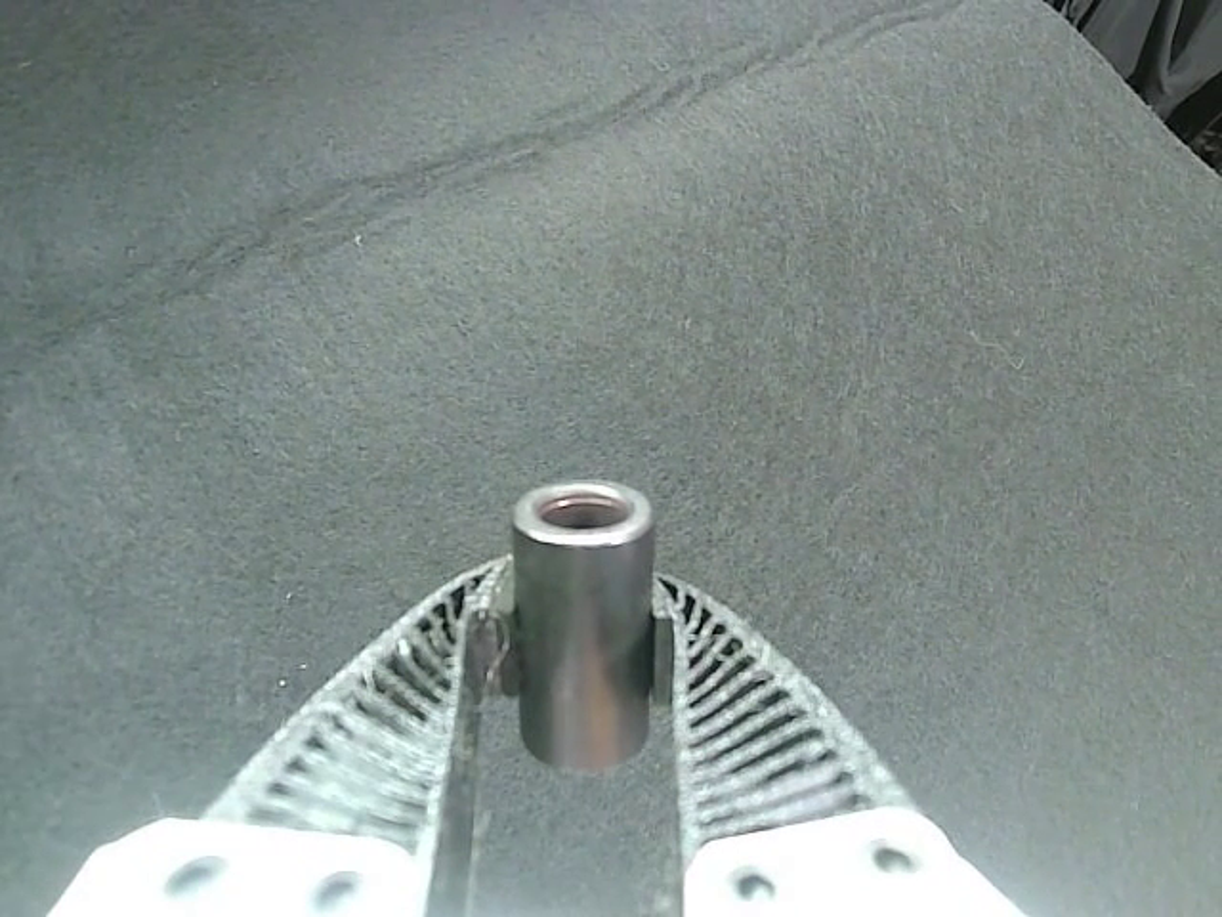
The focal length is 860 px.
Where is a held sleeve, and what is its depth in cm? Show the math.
Position in the image: (583, 575)
Edge pixels: (584, 482), (584, 770)
Size in pixels = 770 - 482 = 288 px
Real size: about 4.2 cm
Distance from the camera = focal length * real size / size in pixels = 860 * 4.2 / 288 = 12.5 cm
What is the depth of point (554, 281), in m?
0.28
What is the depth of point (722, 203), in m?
0.31
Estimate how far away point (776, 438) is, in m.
0.28
